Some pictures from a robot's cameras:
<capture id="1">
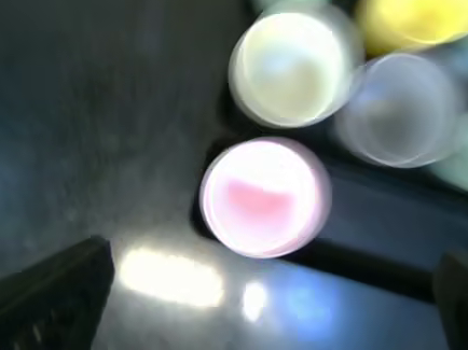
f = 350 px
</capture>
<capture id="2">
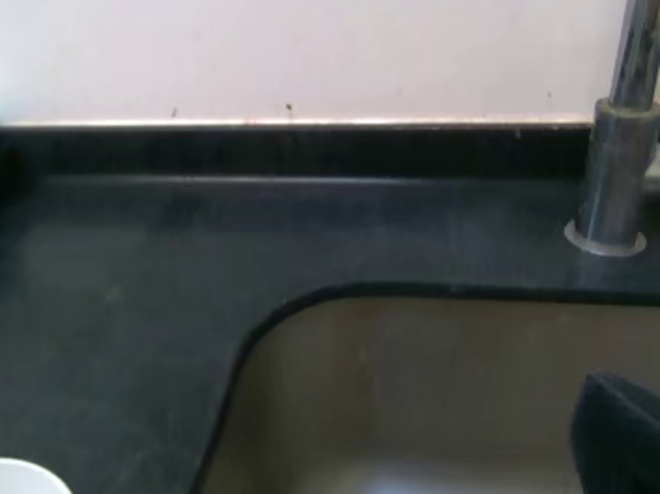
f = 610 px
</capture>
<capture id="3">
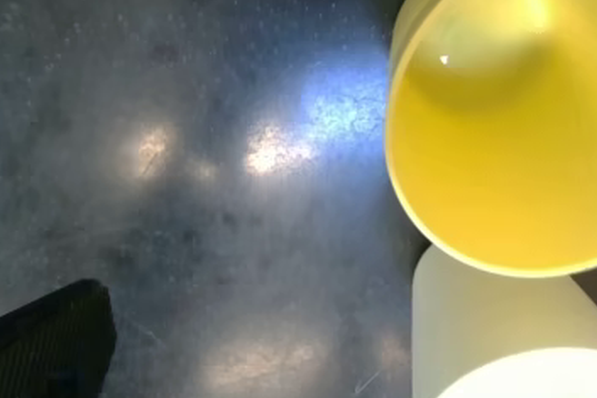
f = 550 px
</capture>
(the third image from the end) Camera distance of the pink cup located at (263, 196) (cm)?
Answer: 24.9 centimetres from the camera.
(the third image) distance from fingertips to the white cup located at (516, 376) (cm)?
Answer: My estimate: 6.9 centimetres.
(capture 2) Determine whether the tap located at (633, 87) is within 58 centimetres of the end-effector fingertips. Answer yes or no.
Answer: yes
